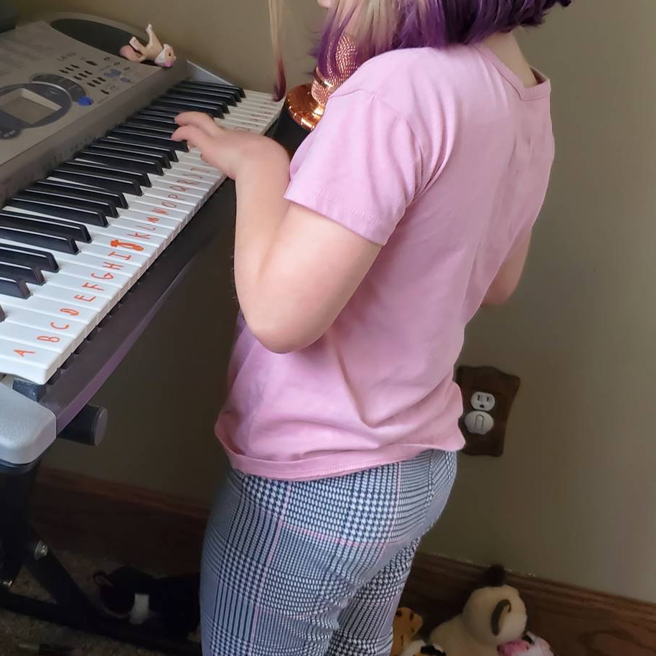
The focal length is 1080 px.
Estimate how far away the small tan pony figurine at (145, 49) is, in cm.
143.3
